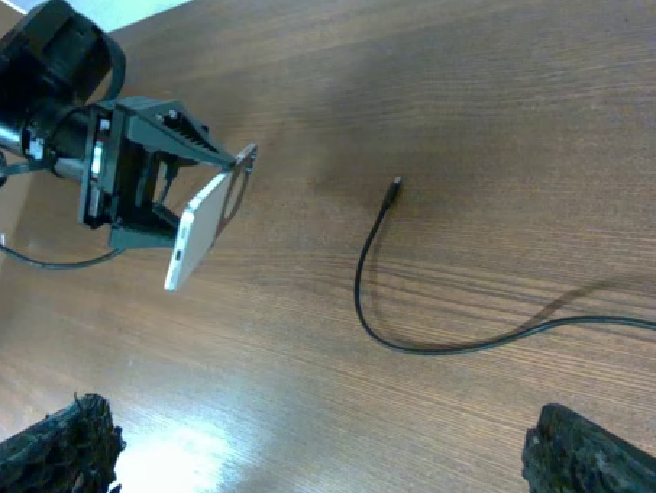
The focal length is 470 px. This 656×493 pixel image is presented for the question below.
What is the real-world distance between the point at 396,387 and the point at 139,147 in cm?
28.3

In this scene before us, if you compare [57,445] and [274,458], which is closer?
[57,445]

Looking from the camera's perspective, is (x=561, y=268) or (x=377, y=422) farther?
(x=377, y=422)

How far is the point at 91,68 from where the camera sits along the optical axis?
396mm

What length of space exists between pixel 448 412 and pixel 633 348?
0.430ft

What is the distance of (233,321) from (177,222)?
0.136 metres

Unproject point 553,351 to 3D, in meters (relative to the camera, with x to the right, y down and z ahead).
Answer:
(0.155, 0.072, 0.321)

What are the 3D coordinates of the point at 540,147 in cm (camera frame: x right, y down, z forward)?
(16.6, -7.7, 36.6)

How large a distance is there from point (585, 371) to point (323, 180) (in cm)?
29.0

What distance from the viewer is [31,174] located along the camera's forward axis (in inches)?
36.07

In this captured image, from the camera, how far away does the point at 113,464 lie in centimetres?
9.5

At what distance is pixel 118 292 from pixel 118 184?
31.7cm

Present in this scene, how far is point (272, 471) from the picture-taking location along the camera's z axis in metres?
0.420

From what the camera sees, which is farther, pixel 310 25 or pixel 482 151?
pixel 310 25

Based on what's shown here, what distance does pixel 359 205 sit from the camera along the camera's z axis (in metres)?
0.449

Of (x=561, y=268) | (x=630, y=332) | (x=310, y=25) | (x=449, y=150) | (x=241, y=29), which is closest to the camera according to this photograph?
(x=630, y=332)

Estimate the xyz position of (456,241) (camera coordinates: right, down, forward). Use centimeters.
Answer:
(10.5, -0.4, 38.4)

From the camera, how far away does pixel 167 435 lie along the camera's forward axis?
1.663 ft

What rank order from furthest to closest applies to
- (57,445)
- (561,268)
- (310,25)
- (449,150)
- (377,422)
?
(310,25), (449,150), (377,422), (561,268), (57,445)

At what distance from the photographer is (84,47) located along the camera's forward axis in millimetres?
390

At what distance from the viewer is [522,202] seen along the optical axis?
362 millimetres

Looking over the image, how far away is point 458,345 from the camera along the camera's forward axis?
35.9 centimetres

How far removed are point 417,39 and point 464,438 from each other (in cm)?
36.7
